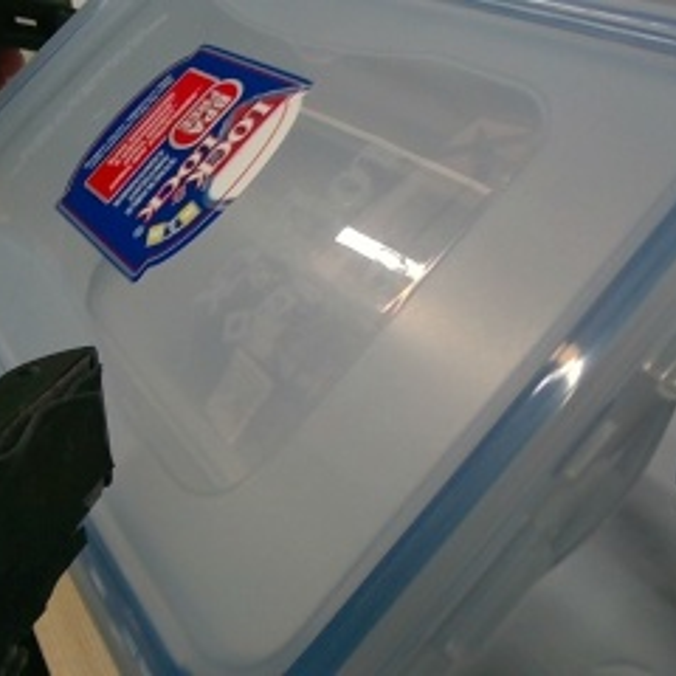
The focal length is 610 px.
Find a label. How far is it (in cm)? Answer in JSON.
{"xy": [184, 147], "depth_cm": 12.9}
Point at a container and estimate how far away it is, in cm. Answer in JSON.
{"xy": [305, 184], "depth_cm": 11.0}
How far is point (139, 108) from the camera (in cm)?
14.4
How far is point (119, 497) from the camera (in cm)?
9.4
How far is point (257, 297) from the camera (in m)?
0.103
